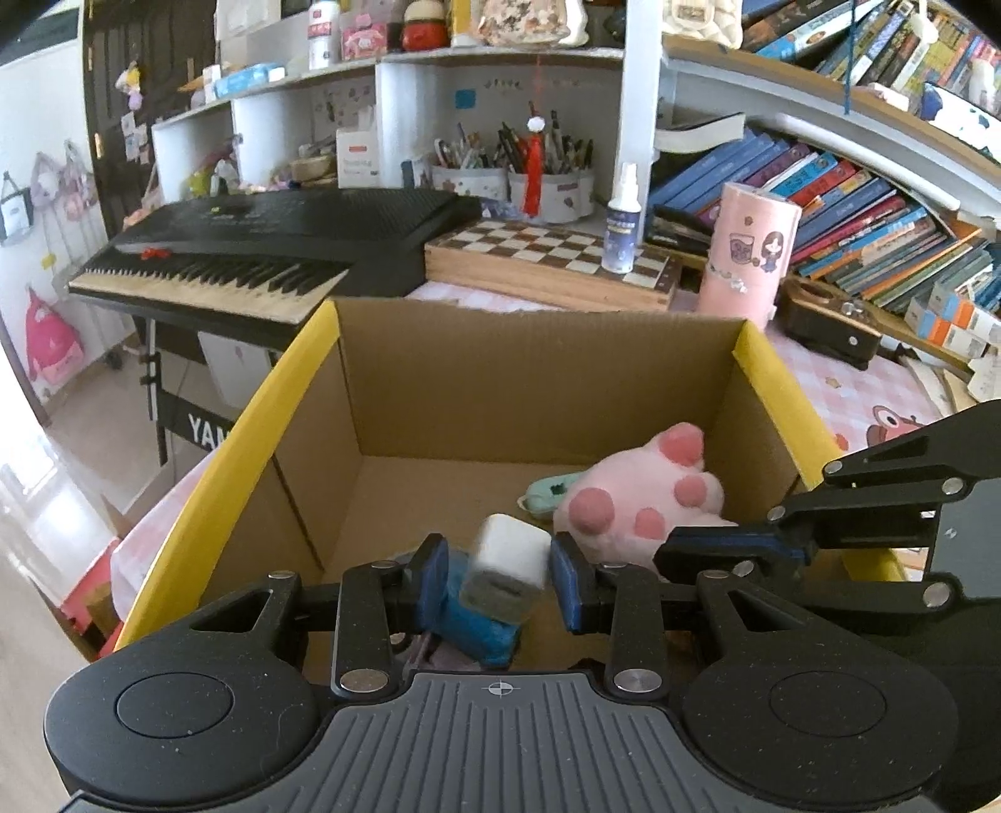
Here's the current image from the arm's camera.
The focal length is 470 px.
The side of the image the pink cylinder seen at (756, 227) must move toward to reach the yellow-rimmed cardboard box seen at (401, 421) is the left.
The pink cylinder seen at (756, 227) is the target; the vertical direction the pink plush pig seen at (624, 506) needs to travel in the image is up.
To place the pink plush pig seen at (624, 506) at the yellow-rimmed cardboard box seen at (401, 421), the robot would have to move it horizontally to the left in the image.
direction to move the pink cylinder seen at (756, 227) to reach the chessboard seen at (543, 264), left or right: left
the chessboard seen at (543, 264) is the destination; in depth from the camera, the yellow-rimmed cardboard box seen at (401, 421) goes farther
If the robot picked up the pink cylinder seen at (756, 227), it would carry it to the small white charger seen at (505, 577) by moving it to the left in the frame.
